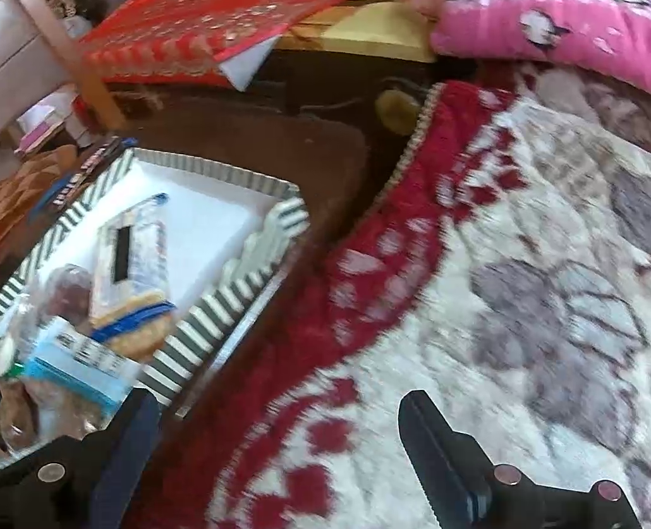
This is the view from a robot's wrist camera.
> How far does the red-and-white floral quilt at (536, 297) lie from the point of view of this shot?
Somewhere near 8.8in.
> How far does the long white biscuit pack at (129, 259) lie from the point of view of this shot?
Somewhere near 9.7in.
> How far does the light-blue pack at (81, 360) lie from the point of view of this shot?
Somewhere near 7.6in.
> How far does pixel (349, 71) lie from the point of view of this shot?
Somewhere near 20.8in.
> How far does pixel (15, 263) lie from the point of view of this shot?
Somewhere near 13.9in.
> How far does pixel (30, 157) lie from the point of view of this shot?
Somewhere near 46.3in.
